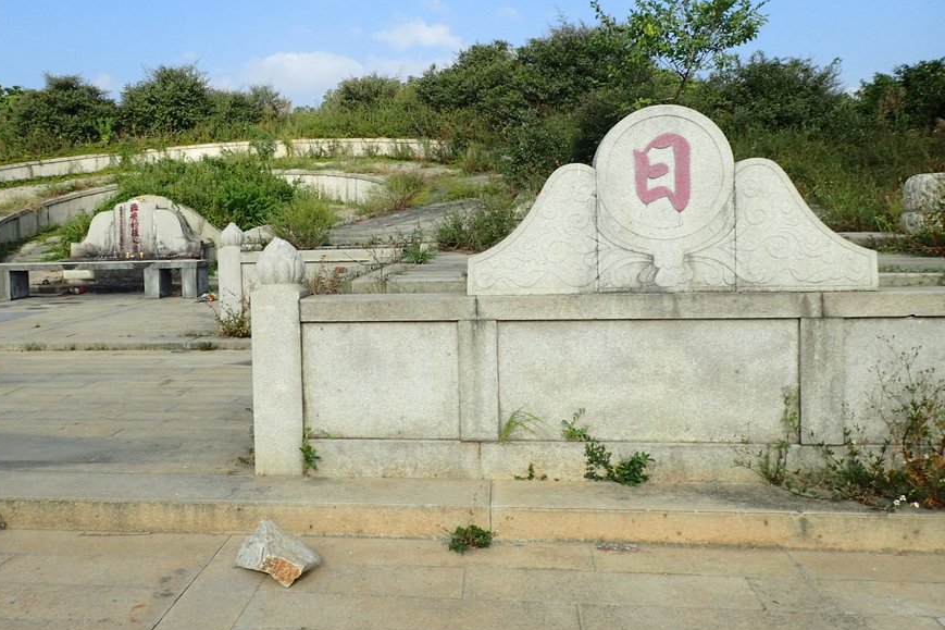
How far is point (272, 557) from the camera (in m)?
3.59
